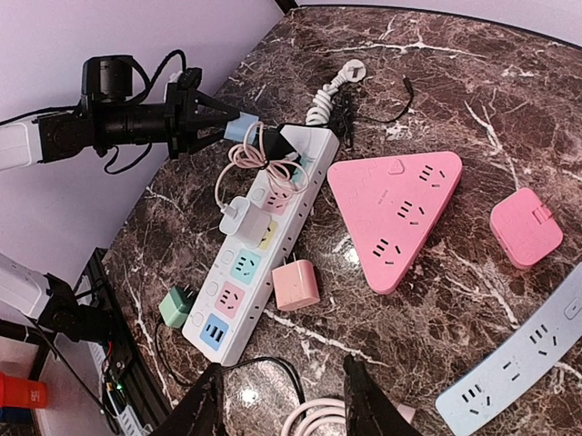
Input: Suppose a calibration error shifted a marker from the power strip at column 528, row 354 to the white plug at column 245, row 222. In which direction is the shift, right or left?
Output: Left
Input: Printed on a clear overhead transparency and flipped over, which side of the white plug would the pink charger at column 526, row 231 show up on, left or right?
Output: Left
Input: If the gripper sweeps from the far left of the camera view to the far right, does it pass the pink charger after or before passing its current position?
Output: After
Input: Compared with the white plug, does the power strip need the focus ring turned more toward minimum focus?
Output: Yes
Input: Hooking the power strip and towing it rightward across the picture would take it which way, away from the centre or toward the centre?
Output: Away from the centre
